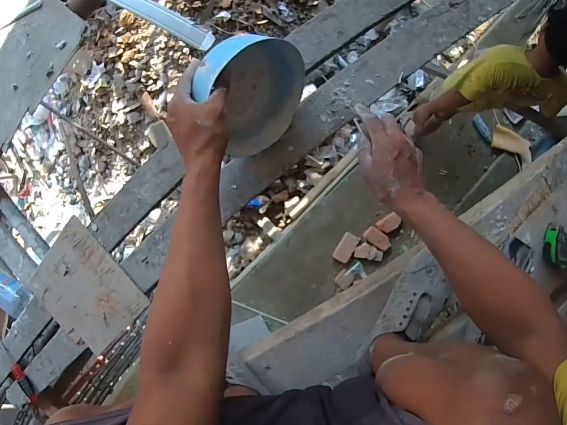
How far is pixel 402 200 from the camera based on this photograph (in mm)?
424

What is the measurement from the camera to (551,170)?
1.677 ft

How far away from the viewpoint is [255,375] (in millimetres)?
572

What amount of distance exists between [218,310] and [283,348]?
306mm

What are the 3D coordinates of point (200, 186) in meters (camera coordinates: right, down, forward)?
(-0.088, -0.028, 0.360)

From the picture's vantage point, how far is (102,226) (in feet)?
1.845

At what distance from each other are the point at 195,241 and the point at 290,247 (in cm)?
211.1

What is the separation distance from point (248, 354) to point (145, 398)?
0.368 metres

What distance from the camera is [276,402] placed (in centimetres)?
39.9

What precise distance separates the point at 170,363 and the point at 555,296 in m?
0.751

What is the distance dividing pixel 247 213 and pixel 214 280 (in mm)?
2165

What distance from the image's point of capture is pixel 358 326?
22.13 inches

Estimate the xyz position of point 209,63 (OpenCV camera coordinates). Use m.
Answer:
(-0.087, -0.180, 0.383)

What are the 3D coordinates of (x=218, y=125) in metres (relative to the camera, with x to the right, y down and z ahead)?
(-0.071, -0.097, 0.372)

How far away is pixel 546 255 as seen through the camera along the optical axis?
510 millimetres

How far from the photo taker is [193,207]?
352 millimetres

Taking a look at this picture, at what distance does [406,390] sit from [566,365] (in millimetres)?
136

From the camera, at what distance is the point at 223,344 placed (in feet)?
1.059
